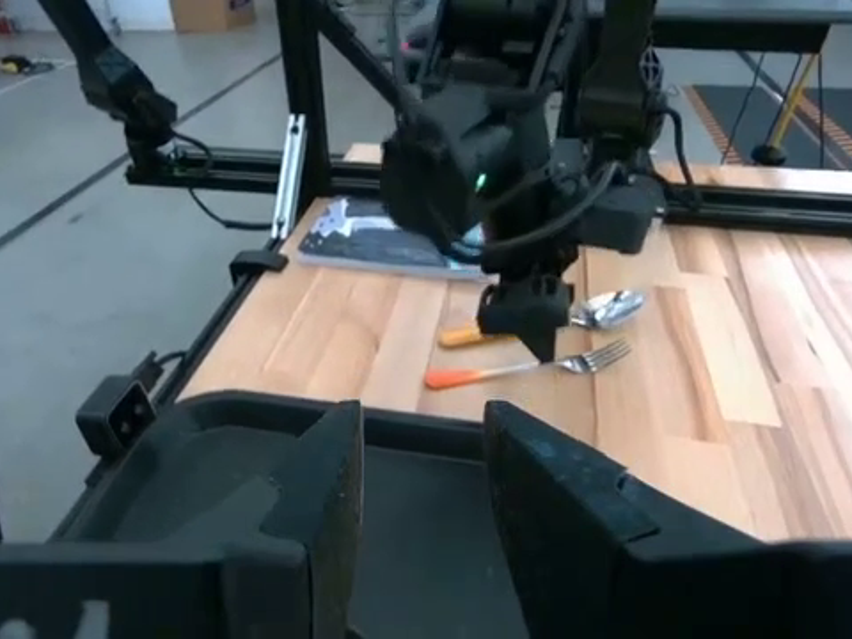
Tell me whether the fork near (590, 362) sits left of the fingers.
no
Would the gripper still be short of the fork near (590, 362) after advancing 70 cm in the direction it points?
no
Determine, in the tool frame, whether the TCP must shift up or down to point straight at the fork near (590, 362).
down
